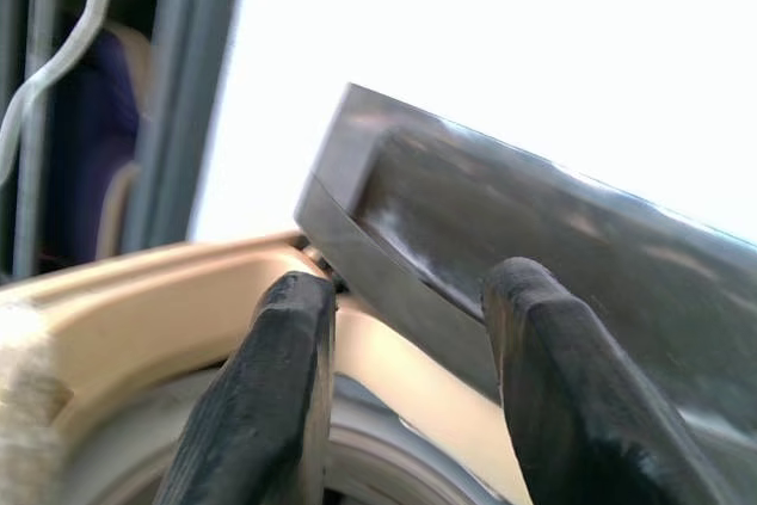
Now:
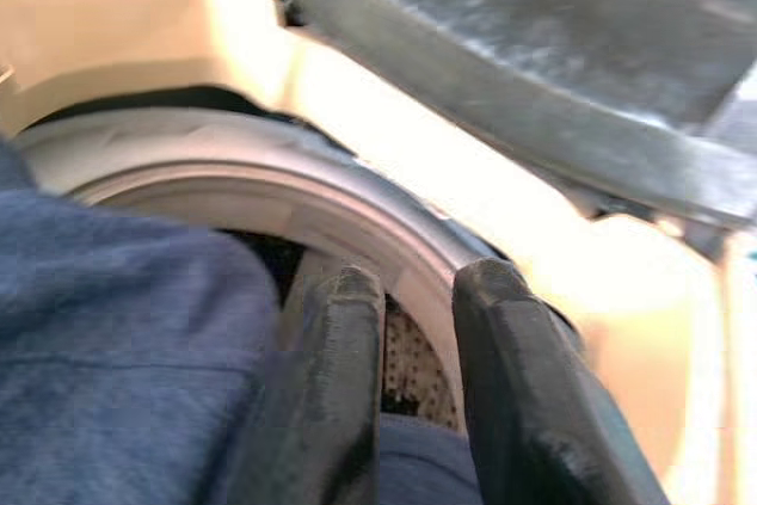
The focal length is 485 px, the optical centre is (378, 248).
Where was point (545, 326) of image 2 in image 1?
on the gripper
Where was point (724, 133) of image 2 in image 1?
out of view
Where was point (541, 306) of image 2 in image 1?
on the gripper
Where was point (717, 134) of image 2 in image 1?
out of view
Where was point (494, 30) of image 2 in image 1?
hidden
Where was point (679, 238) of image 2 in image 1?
out of view
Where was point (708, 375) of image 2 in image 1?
out of view
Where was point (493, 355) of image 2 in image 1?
on the gripper
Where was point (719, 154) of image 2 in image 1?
out of view
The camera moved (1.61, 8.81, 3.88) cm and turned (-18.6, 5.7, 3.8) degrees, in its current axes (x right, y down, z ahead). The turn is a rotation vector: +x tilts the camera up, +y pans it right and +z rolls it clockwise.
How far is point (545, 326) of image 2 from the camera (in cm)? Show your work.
In image 1: it moves with the camera, so can't triangulate
Estimated depth ≈ 6.9 cm
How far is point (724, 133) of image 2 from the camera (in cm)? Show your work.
In image 1: out of view, so can't triangulate
Estimated depth ≈ 27.2 cm
